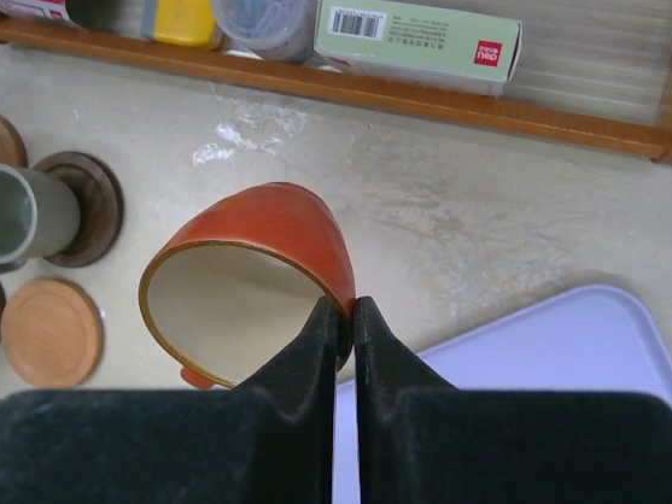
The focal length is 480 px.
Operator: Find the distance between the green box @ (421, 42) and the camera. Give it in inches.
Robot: I'd estimate 10.2 in.
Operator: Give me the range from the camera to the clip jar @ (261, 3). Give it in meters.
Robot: It's roughly 0.302 m from the lens.
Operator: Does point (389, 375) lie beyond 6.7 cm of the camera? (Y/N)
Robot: Y
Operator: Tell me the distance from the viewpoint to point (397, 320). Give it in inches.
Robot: I'd estimate 12.9 in.
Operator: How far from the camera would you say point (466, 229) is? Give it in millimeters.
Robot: The camera is 315 mm from point (466, 229).
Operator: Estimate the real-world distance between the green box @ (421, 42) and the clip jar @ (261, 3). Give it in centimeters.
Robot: Estimated: 11.2 cm.
